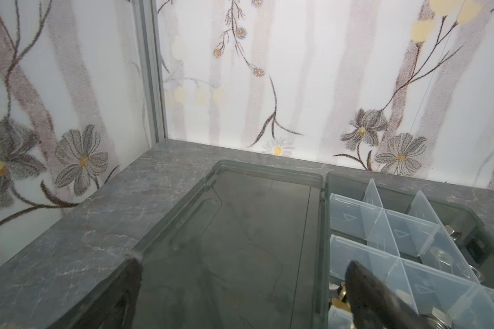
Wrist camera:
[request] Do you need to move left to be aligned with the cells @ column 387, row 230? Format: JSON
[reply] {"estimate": false}
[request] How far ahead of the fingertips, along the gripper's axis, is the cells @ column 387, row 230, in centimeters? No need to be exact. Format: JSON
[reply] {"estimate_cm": 11}
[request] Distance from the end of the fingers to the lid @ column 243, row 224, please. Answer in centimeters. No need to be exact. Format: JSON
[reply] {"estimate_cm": 20}
